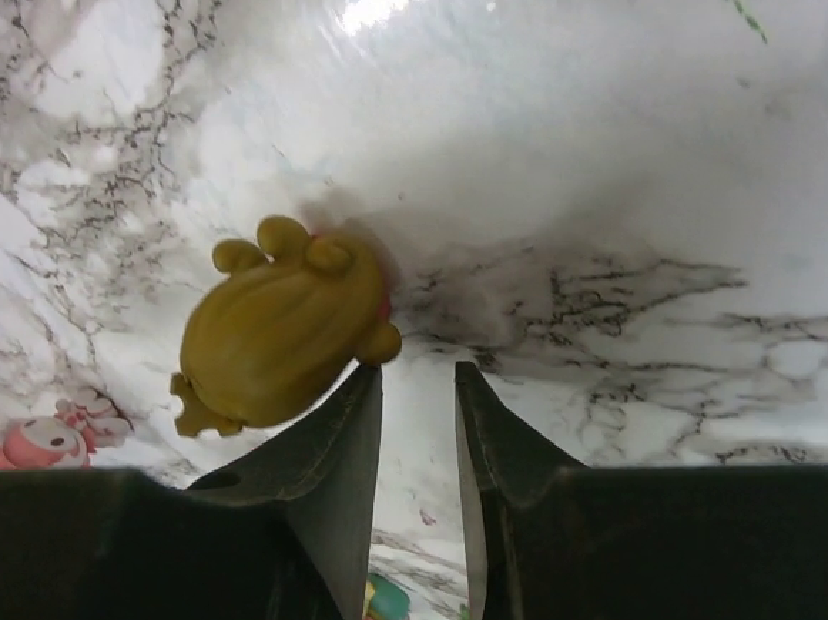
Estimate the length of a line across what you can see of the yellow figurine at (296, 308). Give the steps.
True span ≈ 5.0 cm
Edges: (182, 368), (379, 266)
Span in the image = √((379 − 182)² + (368 − 266)²) = 222 px
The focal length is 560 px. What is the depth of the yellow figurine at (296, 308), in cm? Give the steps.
Distance = focal length × true span / span in the image = 560 × 5.0 / 222 = 12.6 cm
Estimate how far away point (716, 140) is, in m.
0.096
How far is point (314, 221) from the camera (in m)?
0.151
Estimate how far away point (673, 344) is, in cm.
12.2
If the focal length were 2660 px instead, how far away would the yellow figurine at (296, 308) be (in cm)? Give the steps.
Distance = focal length × true span / span in the image = 2660 × 5.0 / 222 = 59.9 cm
